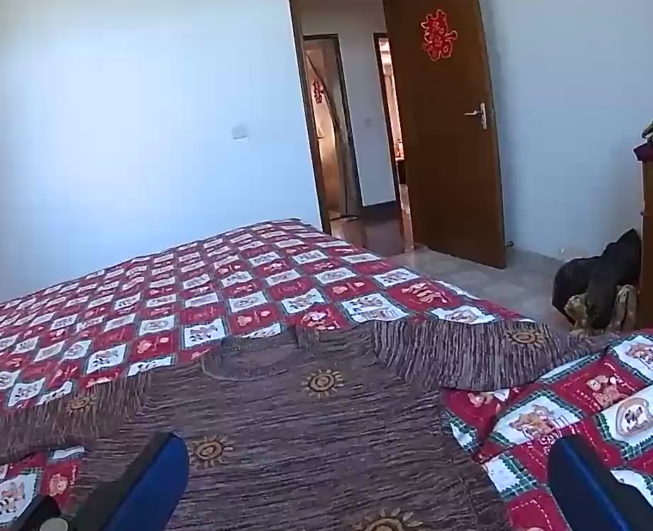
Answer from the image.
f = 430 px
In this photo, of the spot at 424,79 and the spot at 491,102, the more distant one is the spot at 424,79.
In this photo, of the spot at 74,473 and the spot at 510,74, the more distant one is the spot at 510,74.
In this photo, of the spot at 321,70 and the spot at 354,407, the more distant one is the spot at 321,70.
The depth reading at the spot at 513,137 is 2.27 m.
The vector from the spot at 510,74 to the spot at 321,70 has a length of 2.47 m.
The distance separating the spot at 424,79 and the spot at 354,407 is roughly 2.76 m.
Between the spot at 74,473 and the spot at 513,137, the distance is 2.52 m.
